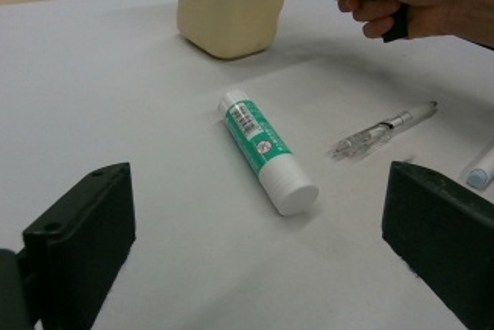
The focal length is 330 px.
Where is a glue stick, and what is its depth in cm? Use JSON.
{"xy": [293, 191], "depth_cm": 18.0}
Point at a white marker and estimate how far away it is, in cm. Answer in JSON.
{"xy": [490, 165], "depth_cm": 24.8}
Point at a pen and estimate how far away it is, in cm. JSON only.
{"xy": [358, 145], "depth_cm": 24.7}
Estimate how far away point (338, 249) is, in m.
0.182
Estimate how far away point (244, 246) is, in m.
0.175
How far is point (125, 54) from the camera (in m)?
0.308
